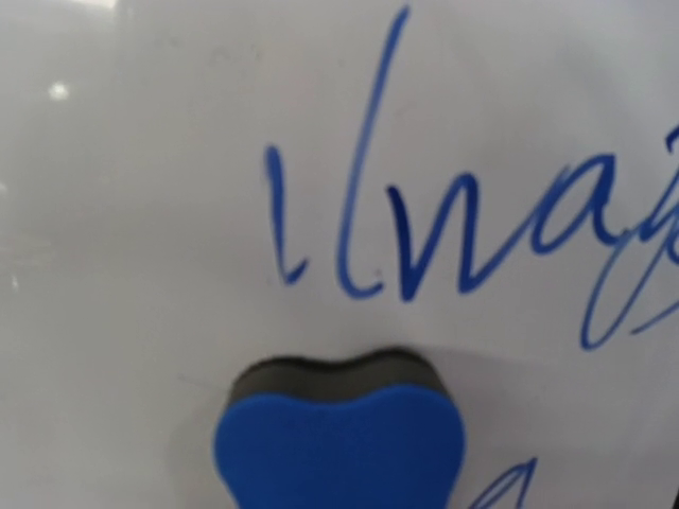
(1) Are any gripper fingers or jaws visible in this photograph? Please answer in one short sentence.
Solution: No gripper fingers or jaws are visible.
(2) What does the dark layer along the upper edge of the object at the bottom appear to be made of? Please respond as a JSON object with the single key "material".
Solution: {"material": "felt or foam"}
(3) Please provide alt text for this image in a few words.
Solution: Blue handwriting and an eraser on a whiteboard
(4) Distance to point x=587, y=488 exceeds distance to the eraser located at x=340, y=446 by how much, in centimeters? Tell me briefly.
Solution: 3.1 centimeters, approximately.
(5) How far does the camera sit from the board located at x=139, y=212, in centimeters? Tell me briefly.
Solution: I'd say 8.5 centimeters.
